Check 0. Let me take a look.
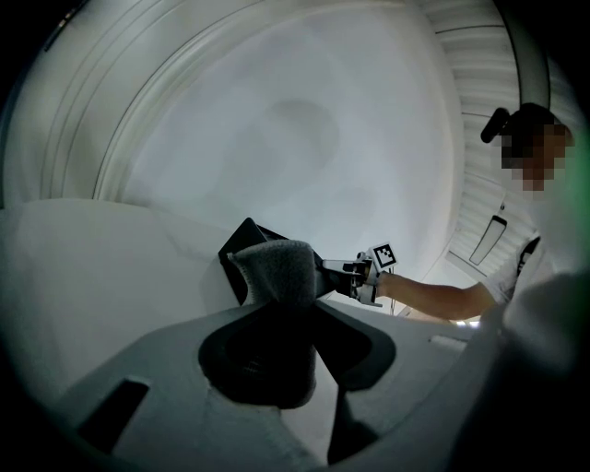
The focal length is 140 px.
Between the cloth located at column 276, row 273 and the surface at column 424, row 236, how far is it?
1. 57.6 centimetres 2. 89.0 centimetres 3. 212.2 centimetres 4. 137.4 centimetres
4
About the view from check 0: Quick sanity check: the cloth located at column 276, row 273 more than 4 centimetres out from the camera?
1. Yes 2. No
1
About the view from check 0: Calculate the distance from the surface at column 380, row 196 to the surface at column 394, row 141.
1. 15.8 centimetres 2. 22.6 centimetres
2
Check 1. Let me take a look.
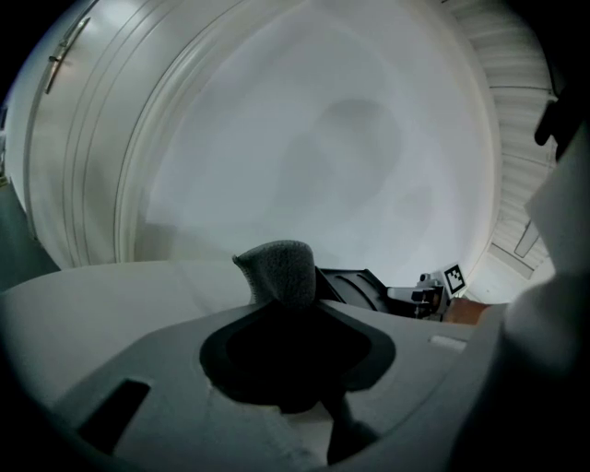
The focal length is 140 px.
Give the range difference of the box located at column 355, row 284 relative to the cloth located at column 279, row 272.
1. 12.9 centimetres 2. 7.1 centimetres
1
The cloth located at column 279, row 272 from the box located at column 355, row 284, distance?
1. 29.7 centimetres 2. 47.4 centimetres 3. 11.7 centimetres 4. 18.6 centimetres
4
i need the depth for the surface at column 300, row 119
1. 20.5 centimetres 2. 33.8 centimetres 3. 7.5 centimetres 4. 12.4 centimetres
1
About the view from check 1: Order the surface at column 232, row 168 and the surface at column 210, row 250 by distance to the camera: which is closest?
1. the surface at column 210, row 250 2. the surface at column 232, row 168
2
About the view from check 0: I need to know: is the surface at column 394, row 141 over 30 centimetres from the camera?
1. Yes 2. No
1
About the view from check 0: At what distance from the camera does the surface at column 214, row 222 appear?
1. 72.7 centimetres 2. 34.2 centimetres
2
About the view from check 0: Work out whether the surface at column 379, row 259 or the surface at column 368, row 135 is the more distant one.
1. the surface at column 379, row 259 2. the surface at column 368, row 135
2
